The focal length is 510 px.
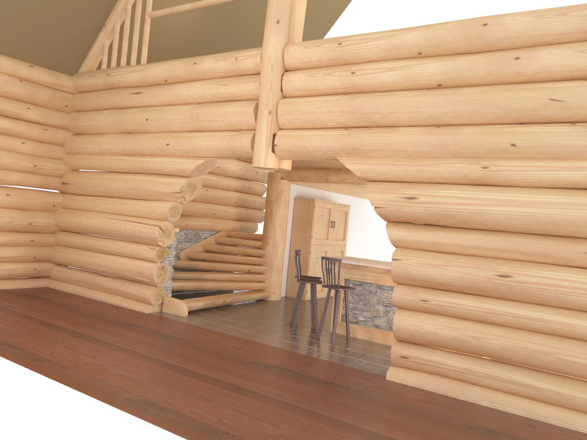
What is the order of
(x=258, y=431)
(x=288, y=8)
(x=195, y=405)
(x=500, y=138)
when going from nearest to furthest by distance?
(x=258, y=431), (x=195, y=405), (x=500, y=138), (x=288, y=8)

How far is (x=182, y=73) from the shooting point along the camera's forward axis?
8795mm

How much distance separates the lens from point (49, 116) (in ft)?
33.3

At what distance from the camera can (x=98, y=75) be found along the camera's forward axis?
10055 mm

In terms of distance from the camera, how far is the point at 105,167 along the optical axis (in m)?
9.87

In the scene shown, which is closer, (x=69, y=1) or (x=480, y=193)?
(x=480, y=193)

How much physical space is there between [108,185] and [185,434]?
659 cm

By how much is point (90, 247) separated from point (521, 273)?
7750 millimetres

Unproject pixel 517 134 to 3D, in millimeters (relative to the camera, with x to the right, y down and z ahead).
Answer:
(2505, -959, 5688)

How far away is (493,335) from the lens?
5.68 meters

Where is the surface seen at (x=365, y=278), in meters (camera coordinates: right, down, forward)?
(1.19, 0.97, 8.44)

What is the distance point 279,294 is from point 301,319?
7.08 ft

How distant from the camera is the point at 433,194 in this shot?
6.13 m

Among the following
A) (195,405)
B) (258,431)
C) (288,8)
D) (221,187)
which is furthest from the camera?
(221,187)

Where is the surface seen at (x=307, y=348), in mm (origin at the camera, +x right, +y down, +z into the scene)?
(205, 1881, 7431)

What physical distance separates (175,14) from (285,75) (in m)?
4.76

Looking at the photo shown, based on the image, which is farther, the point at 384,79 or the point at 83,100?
the point at 83,100

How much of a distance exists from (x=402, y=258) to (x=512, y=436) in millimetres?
2293

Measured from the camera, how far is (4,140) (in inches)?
376

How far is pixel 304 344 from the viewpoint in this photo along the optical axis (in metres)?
7.66

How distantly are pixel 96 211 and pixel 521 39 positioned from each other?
7.99 metres

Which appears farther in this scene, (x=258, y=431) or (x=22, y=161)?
(x=22, y=161)

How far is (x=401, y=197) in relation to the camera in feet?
20.8
